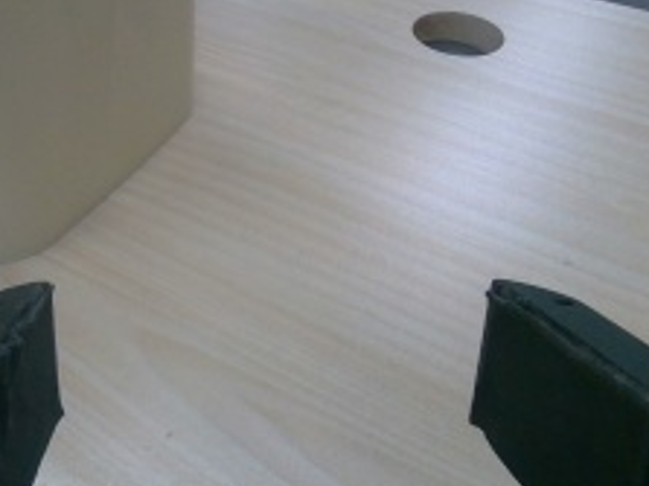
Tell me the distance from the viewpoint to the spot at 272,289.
roughly 234 mm
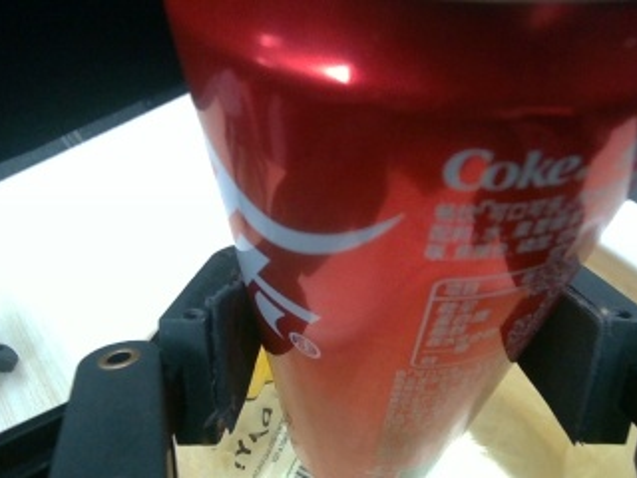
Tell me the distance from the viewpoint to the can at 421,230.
roughly 44 mm
